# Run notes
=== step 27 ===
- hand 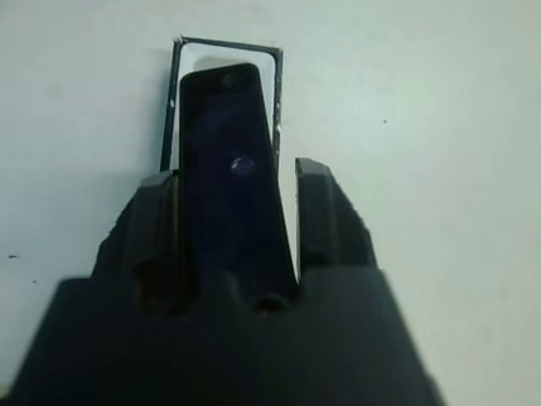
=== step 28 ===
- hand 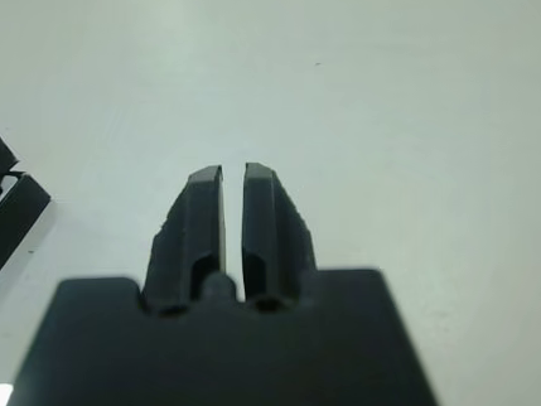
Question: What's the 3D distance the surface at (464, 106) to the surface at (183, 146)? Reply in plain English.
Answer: From the surface at (464, 106) to the surface at (183, 146) it is 14.5 cm.

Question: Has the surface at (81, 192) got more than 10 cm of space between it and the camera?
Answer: Yes.

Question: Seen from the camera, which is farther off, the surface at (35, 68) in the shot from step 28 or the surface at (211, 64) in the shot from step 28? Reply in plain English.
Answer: When the surface at (35, 68) in the shot from step 28 and the surface at (211, 64) in the shot from step 28 are compared by camera distance, the farther is the surface at (35, 68) in the shot from step 28.

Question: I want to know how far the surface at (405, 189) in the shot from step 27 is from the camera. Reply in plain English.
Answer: The camera is separated from the surface at (405, 189) in the shot from step 27 by 19.3 cm.

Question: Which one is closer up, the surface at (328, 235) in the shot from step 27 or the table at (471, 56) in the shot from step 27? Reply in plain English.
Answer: Between the surface at (328, 235) in the shot from step 27 and the table at (471, 56) in the shot from step 27, the one that comes first in depth is the surface at (328, 235) in the shot from step 27.

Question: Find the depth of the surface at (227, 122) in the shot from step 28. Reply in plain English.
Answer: From the lens, the surface at (227, 122) in the shot from step 28 is about 21.4 cm away.

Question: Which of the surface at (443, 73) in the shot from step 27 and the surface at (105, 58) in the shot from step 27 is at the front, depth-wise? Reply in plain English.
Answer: Of the surface at (443, 73) in the shot from step 27 and the surface at (105, 58) in the shot from step 27, the lower depth value goes to the surface at (105, 58) in the shot from step 27.

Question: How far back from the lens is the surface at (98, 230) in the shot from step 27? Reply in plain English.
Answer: The surface at (98, 230) in the shot from step 27 is at a depth of 16.2 cm.

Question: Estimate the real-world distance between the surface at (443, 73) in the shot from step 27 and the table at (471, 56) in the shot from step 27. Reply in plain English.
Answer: The Euclidean distance from the surface at (443, 73) in the shot from step 27 to the table at (471, 56) in the shot from step 27 measures 2.1 cm.

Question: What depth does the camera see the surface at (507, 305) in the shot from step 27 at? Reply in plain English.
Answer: The photo places the surface at (507, 305) in the shot from step 27 at a depth of 19.3 cm.

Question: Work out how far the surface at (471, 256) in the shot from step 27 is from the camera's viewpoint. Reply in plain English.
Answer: The z-distance from the camera to the surface at (471, 256) in the shot from step 27 is 19.4 cm.

